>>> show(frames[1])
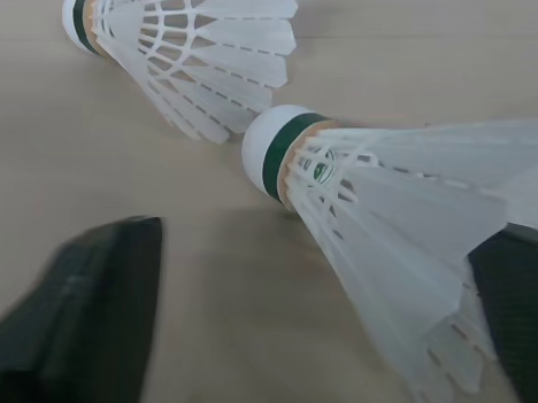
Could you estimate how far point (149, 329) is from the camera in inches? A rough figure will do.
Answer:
roughly 4 in
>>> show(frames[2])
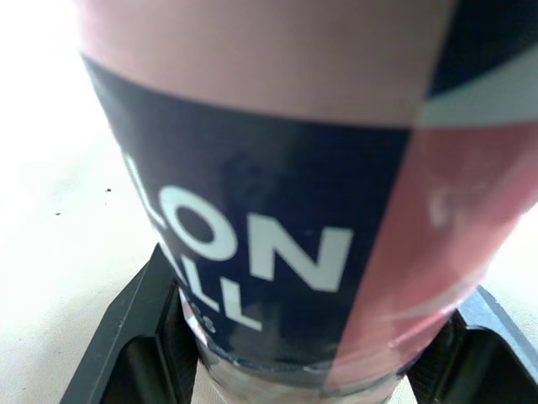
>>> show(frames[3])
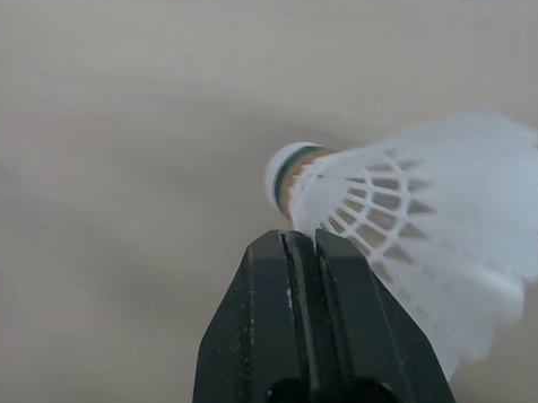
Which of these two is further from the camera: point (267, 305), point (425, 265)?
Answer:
point (425, 265)
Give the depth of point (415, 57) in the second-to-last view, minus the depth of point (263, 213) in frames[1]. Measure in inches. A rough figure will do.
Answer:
-4 in
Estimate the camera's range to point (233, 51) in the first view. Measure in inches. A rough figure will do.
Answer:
roughly 6 in
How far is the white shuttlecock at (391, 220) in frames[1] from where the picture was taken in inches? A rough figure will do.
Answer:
roughly 4 in
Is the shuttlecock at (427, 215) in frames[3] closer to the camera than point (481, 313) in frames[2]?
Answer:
nope
